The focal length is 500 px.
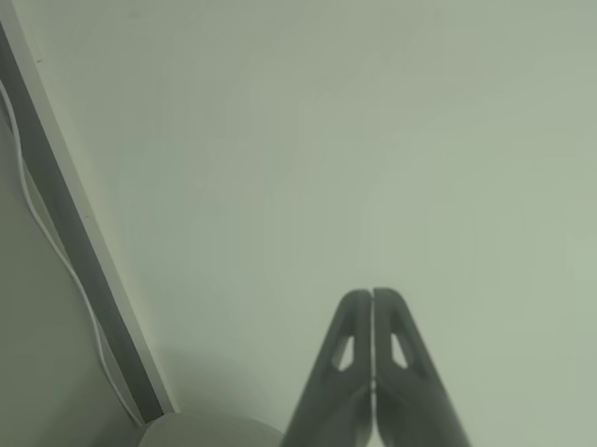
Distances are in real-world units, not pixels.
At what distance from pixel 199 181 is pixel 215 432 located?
0.381 metres

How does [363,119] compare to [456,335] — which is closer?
[363,119]

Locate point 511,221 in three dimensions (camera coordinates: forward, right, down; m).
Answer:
(0.680, 0.305, -0.004)

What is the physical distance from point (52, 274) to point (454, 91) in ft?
2.103

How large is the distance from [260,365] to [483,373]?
0.395m

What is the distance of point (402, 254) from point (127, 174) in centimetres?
41.4

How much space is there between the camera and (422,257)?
732 mm

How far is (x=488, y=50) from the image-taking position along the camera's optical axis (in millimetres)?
587

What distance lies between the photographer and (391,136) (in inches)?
25.94

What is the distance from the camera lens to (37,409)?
74.4 cm

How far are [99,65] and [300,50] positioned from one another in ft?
0.865

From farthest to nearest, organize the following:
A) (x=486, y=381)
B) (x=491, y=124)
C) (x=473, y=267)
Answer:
(x=486, y=381) > (x=473, y=267) > (x=491, y=124)

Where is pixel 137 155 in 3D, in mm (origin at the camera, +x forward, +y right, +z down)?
(746, -219, -93)

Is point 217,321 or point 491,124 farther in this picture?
point 217,321

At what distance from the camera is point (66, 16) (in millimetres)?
675

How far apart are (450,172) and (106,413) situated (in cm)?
70.9

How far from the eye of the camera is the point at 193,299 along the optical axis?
2.793 ft

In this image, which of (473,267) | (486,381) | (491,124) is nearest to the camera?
(491,124)

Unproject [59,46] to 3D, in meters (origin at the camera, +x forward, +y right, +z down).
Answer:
(0.695, -0.298, -0.224)

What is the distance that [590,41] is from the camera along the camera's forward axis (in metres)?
0.560

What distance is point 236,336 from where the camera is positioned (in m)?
0.874

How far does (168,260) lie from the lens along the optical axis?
82.4 centimetres

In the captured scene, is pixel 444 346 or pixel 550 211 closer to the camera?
pixel 550 211
